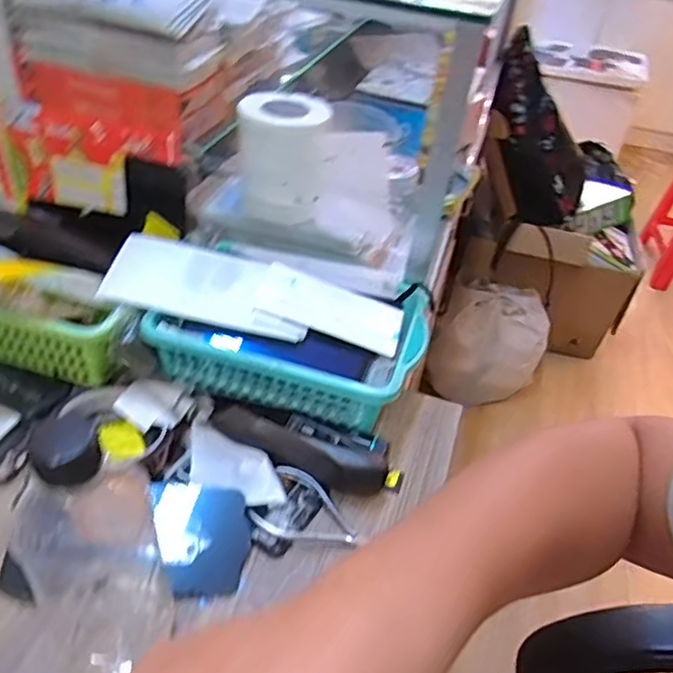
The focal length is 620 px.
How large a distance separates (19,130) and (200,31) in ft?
0.693

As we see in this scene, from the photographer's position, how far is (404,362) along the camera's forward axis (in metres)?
0.508

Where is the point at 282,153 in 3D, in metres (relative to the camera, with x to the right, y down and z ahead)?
(-0.049, -0.165, 0.562)

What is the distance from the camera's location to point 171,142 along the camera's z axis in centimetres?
57.2

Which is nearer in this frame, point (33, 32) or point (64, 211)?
point (33, 32)

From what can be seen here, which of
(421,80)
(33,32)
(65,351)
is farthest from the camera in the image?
(421,80)

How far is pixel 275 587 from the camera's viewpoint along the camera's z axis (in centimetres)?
42.4

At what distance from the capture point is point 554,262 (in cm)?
147.1

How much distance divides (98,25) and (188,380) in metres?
0.320

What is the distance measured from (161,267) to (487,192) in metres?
1.227

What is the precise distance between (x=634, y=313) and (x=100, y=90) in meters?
1.685

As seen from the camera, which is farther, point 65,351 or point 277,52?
point 277,52

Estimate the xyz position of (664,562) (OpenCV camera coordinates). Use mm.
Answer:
(187, 129, 355)

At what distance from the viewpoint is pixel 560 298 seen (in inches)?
61.94

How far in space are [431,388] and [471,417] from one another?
12.6 cm

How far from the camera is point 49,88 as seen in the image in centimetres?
58.1

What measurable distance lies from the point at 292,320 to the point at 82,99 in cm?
29.5

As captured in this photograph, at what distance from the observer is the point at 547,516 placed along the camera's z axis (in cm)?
30.4

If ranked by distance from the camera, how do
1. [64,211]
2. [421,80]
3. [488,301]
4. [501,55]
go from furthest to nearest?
[488,301] > [501,55] > [421,80] > [64,211]

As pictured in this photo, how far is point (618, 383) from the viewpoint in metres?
1.719

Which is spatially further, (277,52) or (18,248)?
(277,52)

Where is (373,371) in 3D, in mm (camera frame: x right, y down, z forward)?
(31, 29, 526)

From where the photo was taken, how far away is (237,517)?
44.4cm
